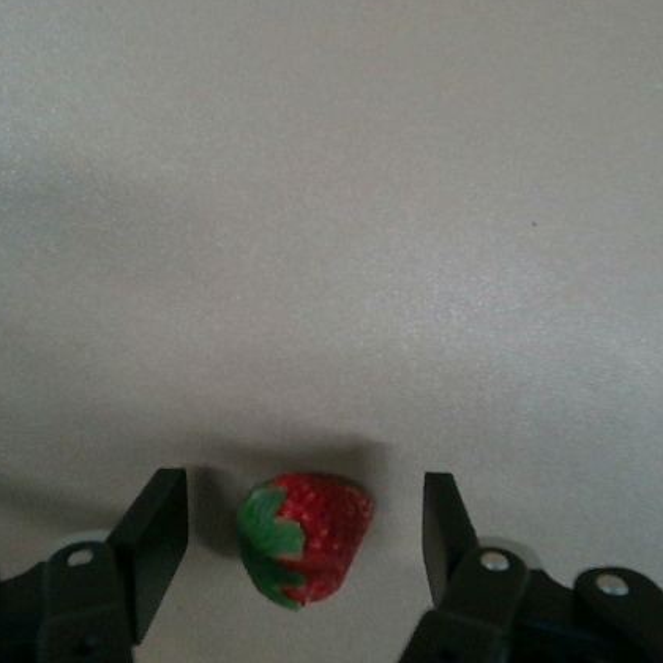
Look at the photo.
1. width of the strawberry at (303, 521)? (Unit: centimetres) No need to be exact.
around 3 centimetres
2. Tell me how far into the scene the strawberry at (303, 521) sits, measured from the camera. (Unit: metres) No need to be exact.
around 0.14 metres
